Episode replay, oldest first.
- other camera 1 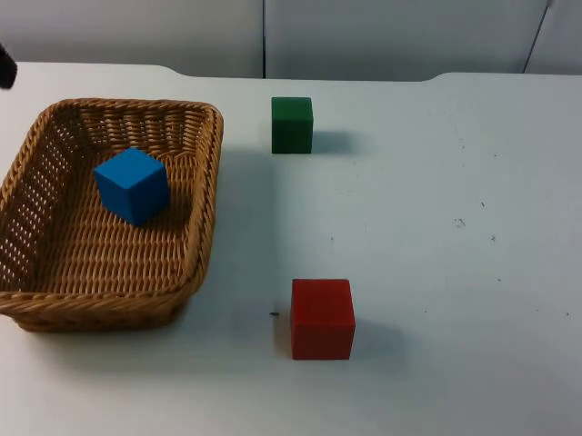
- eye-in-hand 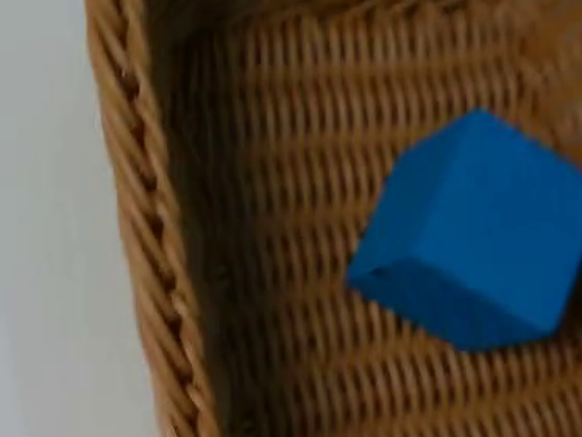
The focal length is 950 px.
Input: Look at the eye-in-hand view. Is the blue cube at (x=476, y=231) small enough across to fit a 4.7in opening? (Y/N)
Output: Y
